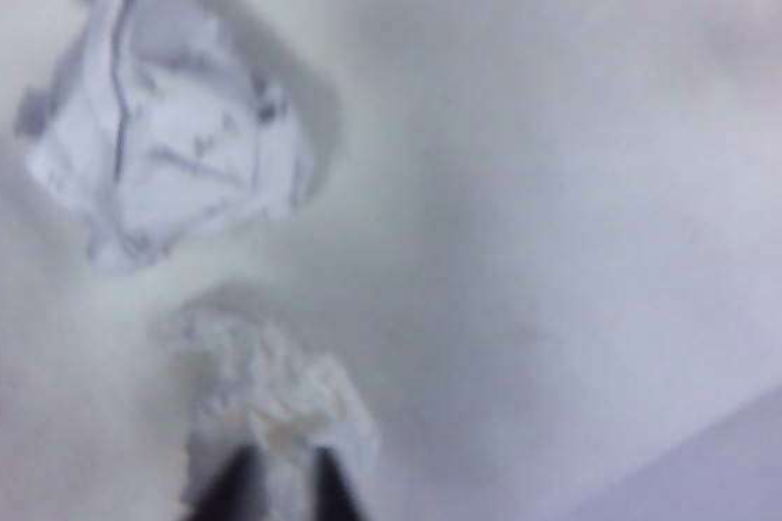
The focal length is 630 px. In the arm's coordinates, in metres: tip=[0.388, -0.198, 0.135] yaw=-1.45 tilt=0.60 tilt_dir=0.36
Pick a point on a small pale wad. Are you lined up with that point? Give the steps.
Small pale wad: at (289, 400)
Going straight down, the gripper lands at: (331, 398)
Error right in the image ≈ -0.008 m
Error up in the image ≈ 0.000 m
Image right, in the arm's axes = (cos(yaw), sin(yaw)) = (cos(-1.45), sin(-1.45)) = (0.121, -0.993)
Image up, in the arm's axes = (-sin(yaw), cos(yaw)) = (0.993, 0.121)
Move = error right × image right + error up × image up = -0.008 × (0.121, -0.993) + 0.000 × (0.993, 0.121) = (-0.001, 0.008) m
Goal = tip + move = (0.388, -0.198) + (-0.001, 0.008) = (0.387, -0.190) m
Distance to move = √((-0.001)² + 0.008²) = 0.008 m
Lined up (within 0.02 m)? 0.008 < 0.02, so yes
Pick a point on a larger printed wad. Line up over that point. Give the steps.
Larger printed wad: at (163, 152)
Going straight down, the gripper lands at: (331, 398)
Error right in the image ≈ -0.026 m
Error up in the image ≈ 0.048 m
Image right, in the arm's axes = (cos(yaw), sin(yaw)) = (cos(-1.45), sin(-1.45)) = (0.121, -0.993)
Image up, in the arm's axes = (-sin(yaw), cos(yaw)) = (0.993, 0.121)
Move = error right × image right + error up × image up = -0.026 × (0.121, -0.993) + 0.048 × (0.993, 0.121) = (0.045, 0.032) m
Goal = tip + move = (0.388, -0.198) + (0.045, 0.032) = (0.433, -0.166) m
Distance to move = √(0.045² + 0.032²) = 0.055 m
Lined up before moving (within 0.02 m)? 0.055 ≥ 0.02, so no
